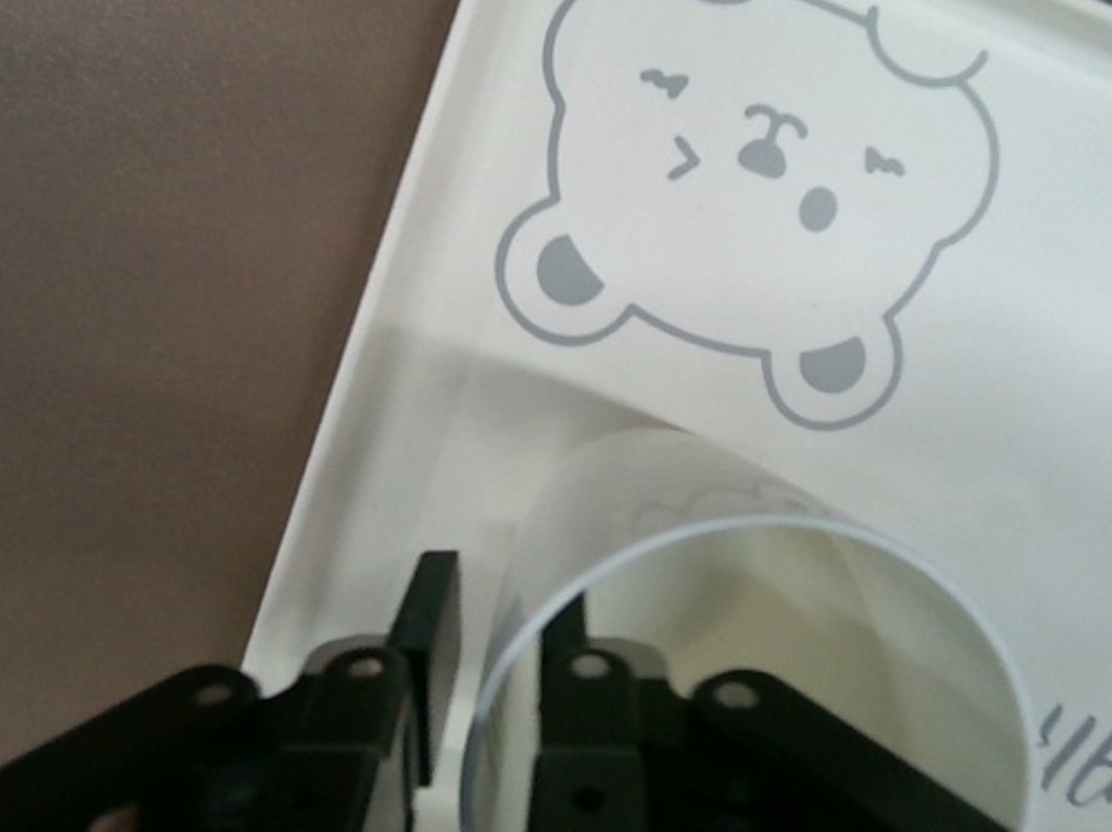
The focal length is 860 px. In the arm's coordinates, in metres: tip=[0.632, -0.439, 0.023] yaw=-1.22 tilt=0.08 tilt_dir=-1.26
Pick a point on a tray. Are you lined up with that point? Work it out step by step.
Tray: pixel (780, 176)
Where the gripper would land: (499, 634)
Offset right in the picture ≈ 0.063 m
Offset up in the picture ≈ 0.088 m
Picture right, in the arm's axes = (cos(yaw), sin(yaw)) = (cos(-1.22), sin(-1.22)) = (0.344, -0.939)
Picture up, in the arm's axes = (-sin(yaw), cos(yaw)) = (0.939, 0.344)
Move = offset right × picture right + offset up × picture up = 0.063 × (0.344, -0.939) + 0.088 × (0.939, 0.344) = (0.104, -0.029) m
Goal = tip + move = (0.632, -0.439) + (0.104, -0.029) = (0.736, -0.468) m
Length of the move = √(0.104² + (-0.029)²) = 0.108 m
Lined up (within 0.02 m)? 0.108 ≥ 0.02, so no
